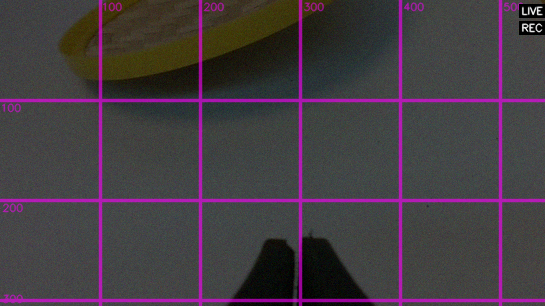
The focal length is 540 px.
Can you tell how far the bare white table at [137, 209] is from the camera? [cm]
32.1 cm
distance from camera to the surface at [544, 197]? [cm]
29.0 cm
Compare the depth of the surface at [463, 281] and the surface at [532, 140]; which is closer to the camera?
the surface at [463, 281]
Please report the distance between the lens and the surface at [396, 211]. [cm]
29.6 cm
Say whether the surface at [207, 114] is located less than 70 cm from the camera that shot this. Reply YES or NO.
YES
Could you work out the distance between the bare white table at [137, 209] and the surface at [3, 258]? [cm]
7.5 cm
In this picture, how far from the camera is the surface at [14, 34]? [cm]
50.2 cm
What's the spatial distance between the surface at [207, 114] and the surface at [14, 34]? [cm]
24.1 cm
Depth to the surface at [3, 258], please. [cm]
30.6 cm
